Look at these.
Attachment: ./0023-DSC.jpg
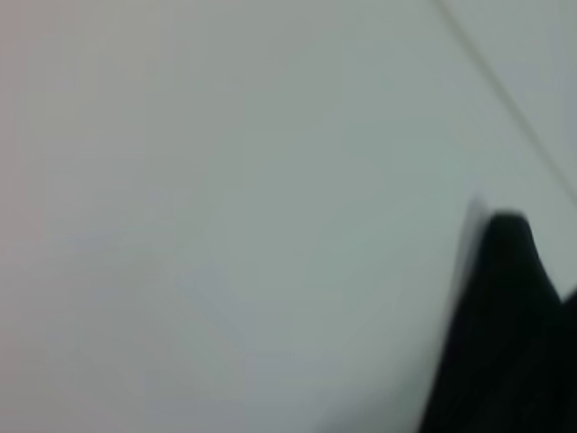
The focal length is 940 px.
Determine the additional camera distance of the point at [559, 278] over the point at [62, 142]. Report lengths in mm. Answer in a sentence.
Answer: The distance from the camera to the point at [559, 278] exceeds that to the point at [62, 142] by 148 mm.
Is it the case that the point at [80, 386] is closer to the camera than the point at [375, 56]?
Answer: Yes.
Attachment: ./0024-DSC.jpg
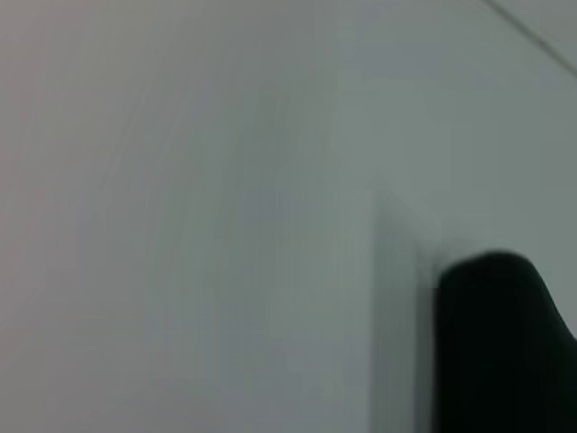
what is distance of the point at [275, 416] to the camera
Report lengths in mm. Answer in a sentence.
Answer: The z-distance from the camera to the point at [275, 416] is 218 mm.
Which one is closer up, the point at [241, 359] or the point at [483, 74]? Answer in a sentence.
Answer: Of the two, the point at [241, 359] and the point at [483, 74], the one nearest the camera is the point at [241, 359].
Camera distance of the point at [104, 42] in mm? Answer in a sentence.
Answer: The camera is separated from the point at [104, 42] by 219 mm.
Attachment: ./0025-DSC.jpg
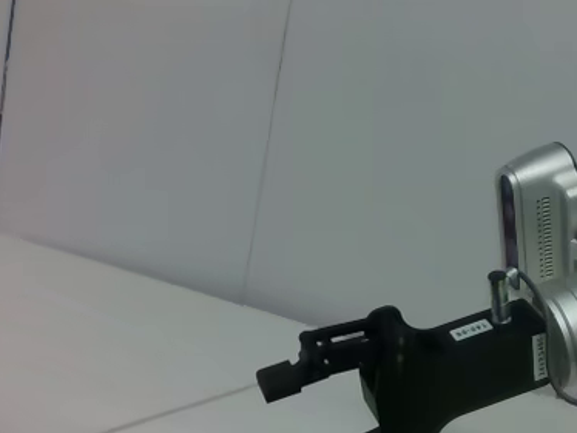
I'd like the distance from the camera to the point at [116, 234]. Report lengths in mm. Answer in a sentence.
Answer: The distance from the camera to the point at [116, 234] comes out to 1148 mm.
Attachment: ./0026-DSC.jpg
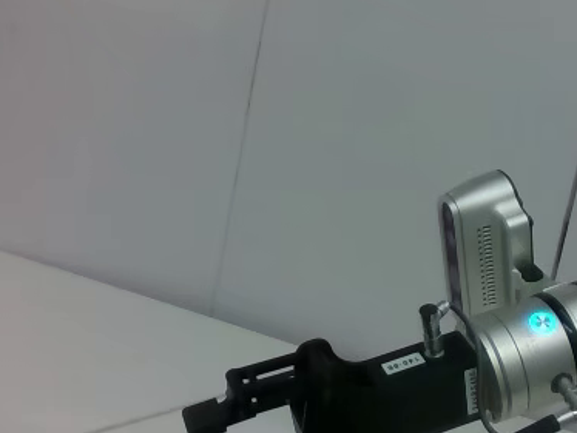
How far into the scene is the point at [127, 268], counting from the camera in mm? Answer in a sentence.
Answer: The range from the camera to the point at [127, 268] is 1130 mm.
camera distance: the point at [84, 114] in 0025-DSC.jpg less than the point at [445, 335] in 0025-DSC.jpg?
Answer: No.
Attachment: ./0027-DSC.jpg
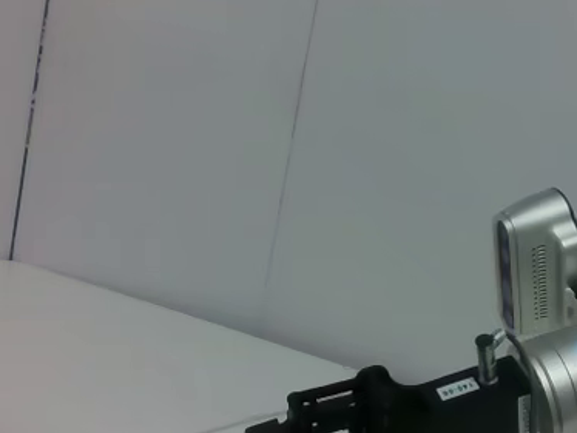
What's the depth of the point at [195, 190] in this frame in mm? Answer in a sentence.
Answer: The estimated depth of the point at [195, 190] from the camera is 1129 mm.
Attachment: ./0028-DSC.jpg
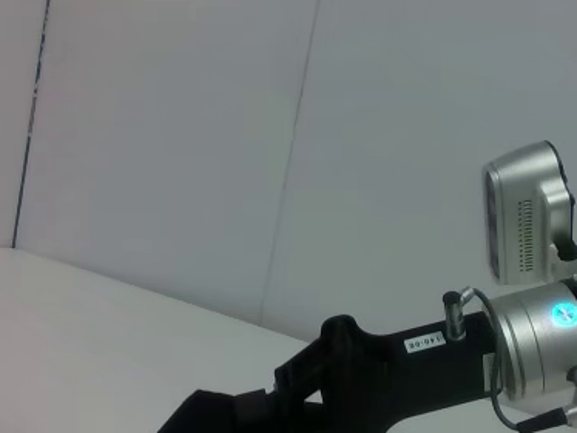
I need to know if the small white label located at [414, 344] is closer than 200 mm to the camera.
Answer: No.
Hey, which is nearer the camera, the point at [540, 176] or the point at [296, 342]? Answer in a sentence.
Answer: Comparing how far the point at [540, 176] and the point at [296, 342] are from the camera, the nearer is the point at [540, 176].
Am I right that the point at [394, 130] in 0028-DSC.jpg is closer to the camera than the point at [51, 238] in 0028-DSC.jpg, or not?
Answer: Yes.
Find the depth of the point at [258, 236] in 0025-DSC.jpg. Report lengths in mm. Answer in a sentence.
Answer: Looking through the camera, the point at [258, 236] in 0025-DSC.jpg is about 1060 mm away.
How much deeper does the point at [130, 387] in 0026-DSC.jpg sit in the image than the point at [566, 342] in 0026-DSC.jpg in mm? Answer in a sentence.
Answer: Taking the point at [566, 342] in 0026-DSC.jpg as the reference, the point at [130, 387] in 0026-DSC.jpg is farther away by 297 mm.
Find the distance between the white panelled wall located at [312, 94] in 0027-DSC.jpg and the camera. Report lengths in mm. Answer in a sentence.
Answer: The white panelled wall located at [312, 94] in 0027-DSC.jpg has a depth from the camera of 1054 mm.
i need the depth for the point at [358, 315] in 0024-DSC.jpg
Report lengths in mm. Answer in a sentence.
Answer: The point at [358, 315] in 0024-DSC.jpg lies at roughly 254 mm from the camera.
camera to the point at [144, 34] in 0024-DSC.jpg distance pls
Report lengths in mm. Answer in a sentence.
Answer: Seen from the camera, the point at [144, 34] in 0024-DSC.jpg lies at a depth of 230 mm.
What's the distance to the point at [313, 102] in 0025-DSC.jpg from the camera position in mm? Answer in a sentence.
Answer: The point at [313, 102] in 0025-DSC.jpg appears at a camera distance of 1021 mm.
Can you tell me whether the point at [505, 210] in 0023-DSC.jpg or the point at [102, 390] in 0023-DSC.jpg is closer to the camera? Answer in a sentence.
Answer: Of the point at [505, 210] in 0023-DSC.jpg and the point at [102, 390] in 0023-DSC.jpg, the shallower in depth is the point at [102, 390] in 0023-DSC.jpg.
